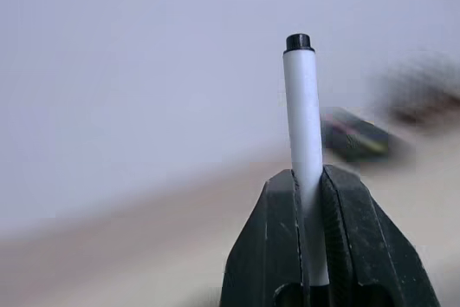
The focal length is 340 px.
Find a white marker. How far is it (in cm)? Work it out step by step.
Position in the image: (299, 56)
Edge pixels: (297, 34), (317, 285)
Size in pixels = sqrt((317 - 297)^2 + (285 - 34)^2) = 252 px
Physical size: about 7.0 cm
Distance from the camera = focal length * physical size / size in pixels = 340 * 7.0 / 252 = 9.4 cm
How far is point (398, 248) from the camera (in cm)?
6.5
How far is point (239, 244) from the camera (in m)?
0.068
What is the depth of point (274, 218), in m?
0.071
